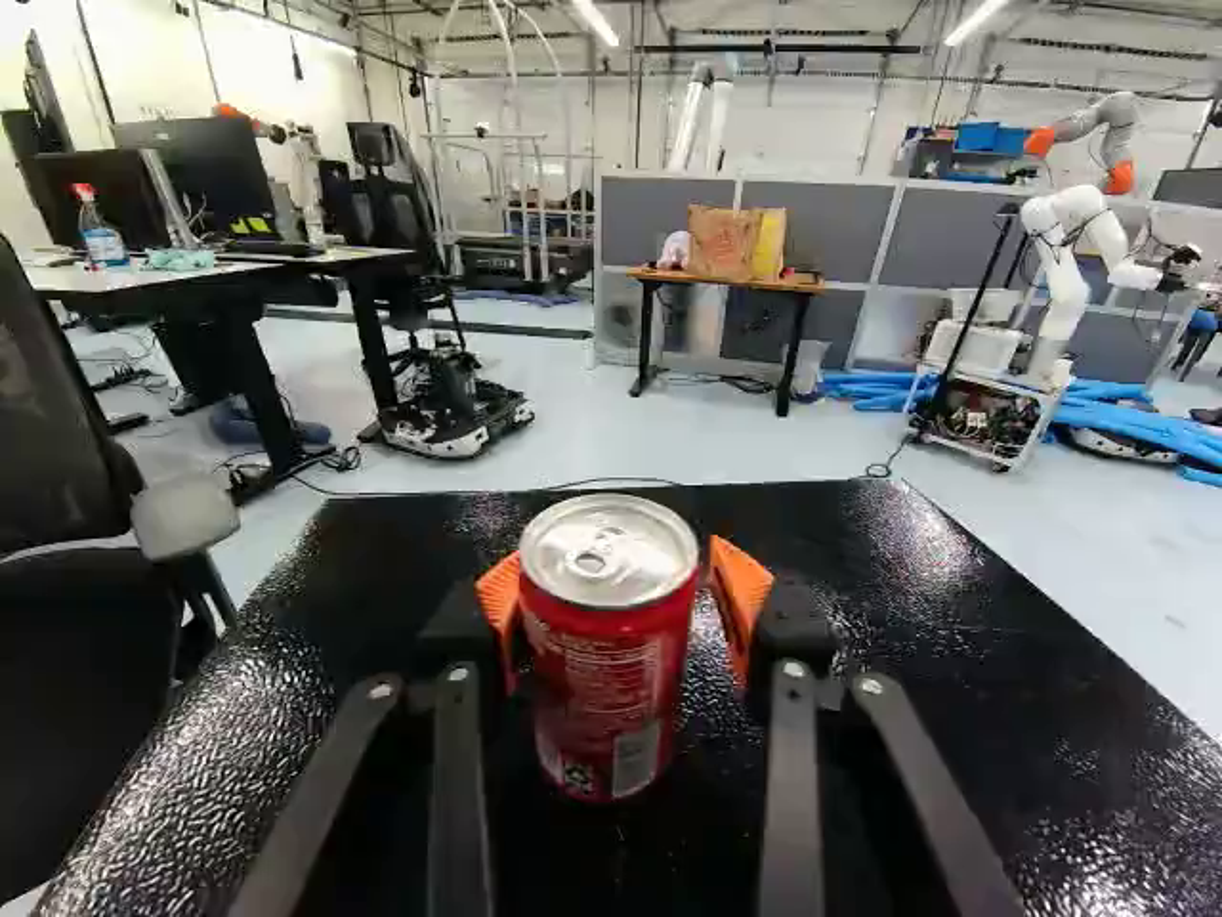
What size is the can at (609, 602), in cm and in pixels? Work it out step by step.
Actual size ≈ 11.3 cm
Edges: (609, 493), (609, 801)
Size in the image = 801 − 493 = 308 px
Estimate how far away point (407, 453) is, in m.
2.036
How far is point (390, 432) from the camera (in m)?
2.004
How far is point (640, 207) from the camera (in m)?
2.647
